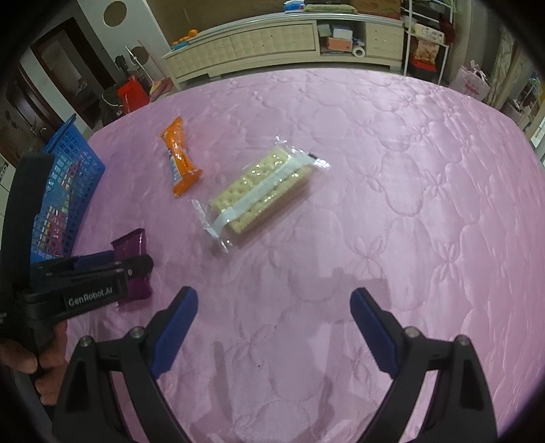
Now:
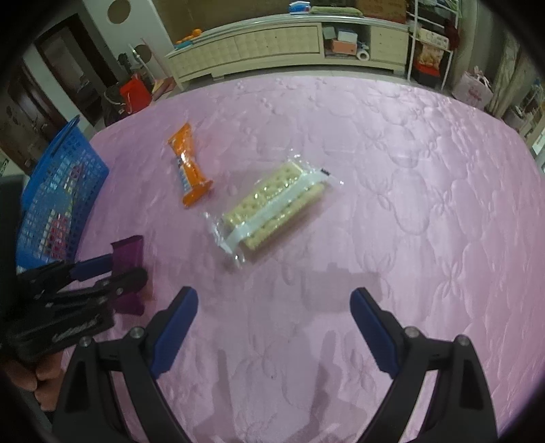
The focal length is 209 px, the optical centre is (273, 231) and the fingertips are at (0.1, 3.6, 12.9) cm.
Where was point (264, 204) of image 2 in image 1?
[250, 188]
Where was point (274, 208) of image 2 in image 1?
[260, 191]
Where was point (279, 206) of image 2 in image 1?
[265, 189]
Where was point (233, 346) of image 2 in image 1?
[219, 334]
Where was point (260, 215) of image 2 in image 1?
[246, 199]
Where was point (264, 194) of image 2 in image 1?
[251, 179]
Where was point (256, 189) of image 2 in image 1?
[243, 175]
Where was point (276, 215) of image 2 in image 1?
[261, 198]
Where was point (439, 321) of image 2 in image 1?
[437, 308]
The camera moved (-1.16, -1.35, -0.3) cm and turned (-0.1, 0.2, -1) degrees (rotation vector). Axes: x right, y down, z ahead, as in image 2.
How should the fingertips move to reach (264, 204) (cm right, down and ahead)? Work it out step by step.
Same point in image 1: (250, 188)
Lens distortion: small
With the camera's turn undone = (250, 188) rotated by (0.1, -0.2, 1) degrees = (250, 187)
Shift in y = 187 − 204 = -17 px
Pixels from centre = 187 − 231 = -44 px
Depth = (focal length × move down − pixels from centre × move ahead) ÷ shift = (209 × (-1.35) − (-44) × (-0.3)) ÷ (-17) = (-282.15 − 13.2) ÷ (-17) = -295.35 ÷ (-17) = 17.4 cm
Right of the camera = (x − centre x) × depth ÷ focal length = (264 − 273) × 17.4 ÷ 209 = -0.7 cm
Down from the camera = (y − centre y) × depth ÷ focal length = (204 − 231) × 17.4 ÷ 209 = -2.2 cm
Offset = (right, down, depth) − fingertips = (-0.7, -2.2, 17.4) − (0.1, 3.6, 12.9) = (-0.8, -5.8, 4.5) cm
If I closed now, would that point be between the fingertips? no
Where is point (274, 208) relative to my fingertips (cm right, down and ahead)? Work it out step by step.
Same point in image 1: (260, 191)
Lens distortion: small
With the camera's turn undone = (260, 191) rotated by (0.1, -0.2, 1) degrees = (260, 190)
Shift in y = 190 − 208 = -18 px
Pixels from centre = 190 − 231 = -41 px
Depth = (focal length × move down − pixels from centre × move ahead) ÷ shift = (209 × (-1.35) − (-41) × (-0.3)) ÷ (-18) = (-282.15 − 12.3) ÷ (-18) = -294.45 ÷ (-18) = 16.4 cm
Right of the camera = (x − centre x) × depth ÷ focal length = (274 − 273) × 16.4 ÷ 209 = 0.1 cm
Down from the camera = (y − centre y) × depth ÷ focal length = (208 − 231) × 16.4 ÷ 209 = -1.8 cm
Offset = (right, down, depth) − fingertips = (0.1, -1.8, 16.4) − (0.1, 3.6, 12.9) = (0.0, -5.4, 3.5) cm
If I closed now, would that point be between the fingertips? no
